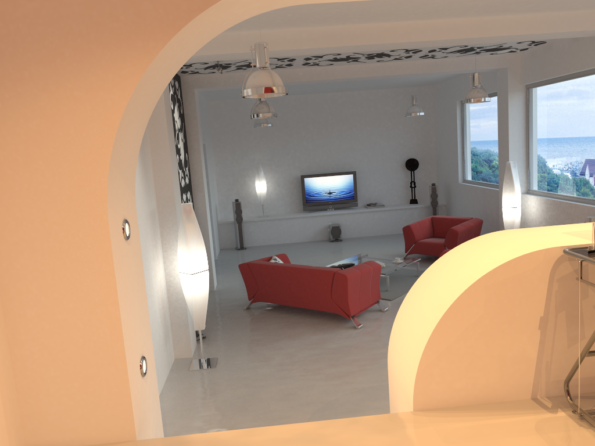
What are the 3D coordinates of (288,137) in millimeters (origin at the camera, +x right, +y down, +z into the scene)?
(-220, -2097, 12606)

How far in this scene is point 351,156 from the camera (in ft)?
41.9

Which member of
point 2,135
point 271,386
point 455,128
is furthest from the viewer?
point 455,128

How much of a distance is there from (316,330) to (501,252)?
4.16 m

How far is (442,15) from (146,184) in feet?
11.4

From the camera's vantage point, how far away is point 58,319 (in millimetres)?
2277

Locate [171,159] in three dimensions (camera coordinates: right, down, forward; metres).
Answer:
(-1.37, -0.69, 5.60)

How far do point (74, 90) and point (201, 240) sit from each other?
11.0 feet

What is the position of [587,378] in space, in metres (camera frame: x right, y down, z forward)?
(1.40, 0.75, 2.49)

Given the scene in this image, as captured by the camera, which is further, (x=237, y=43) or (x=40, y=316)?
(x=237, y=43)

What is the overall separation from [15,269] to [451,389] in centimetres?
206

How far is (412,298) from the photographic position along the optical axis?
9.19 ft

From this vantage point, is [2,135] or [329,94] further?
[329,94]

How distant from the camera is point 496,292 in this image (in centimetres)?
240

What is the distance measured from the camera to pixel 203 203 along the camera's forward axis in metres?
8.42

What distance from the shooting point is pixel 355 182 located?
41.4ft

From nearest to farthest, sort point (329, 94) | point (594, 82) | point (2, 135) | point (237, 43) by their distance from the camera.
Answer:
point (2, 135) < point (237, 43) < point (594, 82) < point (329, 94)

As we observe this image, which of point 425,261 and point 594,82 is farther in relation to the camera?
point 425,261

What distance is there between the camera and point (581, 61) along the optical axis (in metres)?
6.84

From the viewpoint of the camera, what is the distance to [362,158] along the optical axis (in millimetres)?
12797

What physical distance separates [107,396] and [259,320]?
4.66 m

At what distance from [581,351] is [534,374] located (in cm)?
25

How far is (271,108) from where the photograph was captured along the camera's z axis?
7009mm
